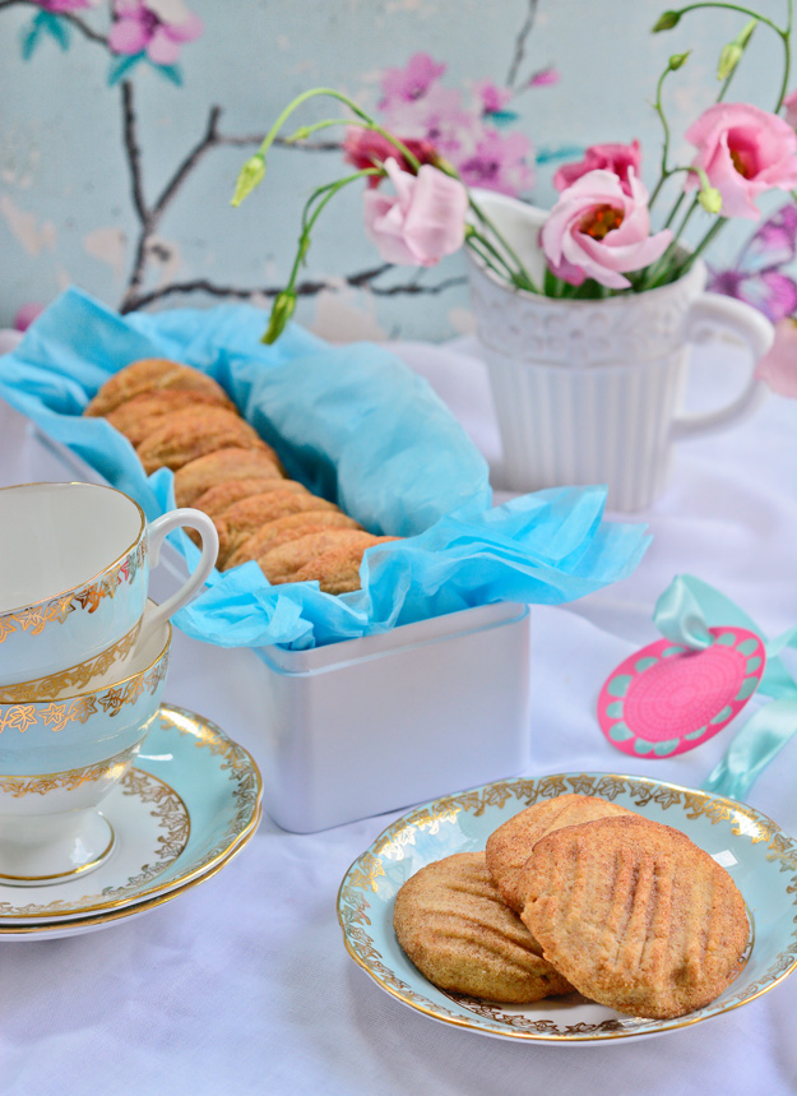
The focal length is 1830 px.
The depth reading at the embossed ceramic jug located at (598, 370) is 79.5 cm.
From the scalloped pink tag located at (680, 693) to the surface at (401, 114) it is 44.8 cm.
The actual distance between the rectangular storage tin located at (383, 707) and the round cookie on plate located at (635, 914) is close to 13.3 cm.
